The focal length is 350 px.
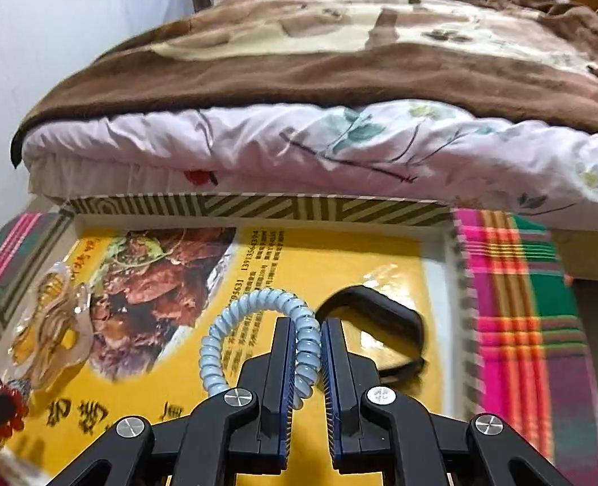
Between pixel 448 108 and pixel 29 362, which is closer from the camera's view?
pixel 29 362

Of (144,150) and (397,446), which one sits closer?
(397,446)

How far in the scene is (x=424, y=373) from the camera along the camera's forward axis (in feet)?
0.56

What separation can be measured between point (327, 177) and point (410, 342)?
0.32m

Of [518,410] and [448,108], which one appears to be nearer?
[518,410]

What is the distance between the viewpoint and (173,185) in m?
0.58

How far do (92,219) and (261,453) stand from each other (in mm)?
294

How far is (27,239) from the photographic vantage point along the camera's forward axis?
304 millimetres

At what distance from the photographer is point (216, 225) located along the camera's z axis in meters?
0.26

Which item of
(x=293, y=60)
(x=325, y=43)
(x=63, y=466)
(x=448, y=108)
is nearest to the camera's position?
(x=63, y=466)

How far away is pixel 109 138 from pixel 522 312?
0.65 m

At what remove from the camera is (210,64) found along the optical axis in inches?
26.70

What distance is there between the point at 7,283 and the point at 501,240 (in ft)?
1.47

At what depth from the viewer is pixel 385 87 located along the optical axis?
0.51 m

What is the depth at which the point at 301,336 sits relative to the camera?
0.12m

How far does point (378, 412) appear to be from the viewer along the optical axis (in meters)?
0.07

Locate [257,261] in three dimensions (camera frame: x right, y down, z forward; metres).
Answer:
(-0.028, 0.012, 0.237)

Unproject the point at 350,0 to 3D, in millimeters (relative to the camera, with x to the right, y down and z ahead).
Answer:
(198, -947, 1117)

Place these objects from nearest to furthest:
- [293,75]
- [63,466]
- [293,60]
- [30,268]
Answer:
[63,466], [30,268], [293,75], [293,60]

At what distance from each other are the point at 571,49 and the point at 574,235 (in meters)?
0.85

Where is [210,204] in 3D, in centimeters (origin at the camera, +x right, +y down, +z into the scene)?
(-6.5, -2.8, 24.9)

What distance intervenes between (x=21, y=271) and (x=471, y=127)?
0.53 meters

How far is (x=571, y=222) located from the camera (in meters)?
0.40
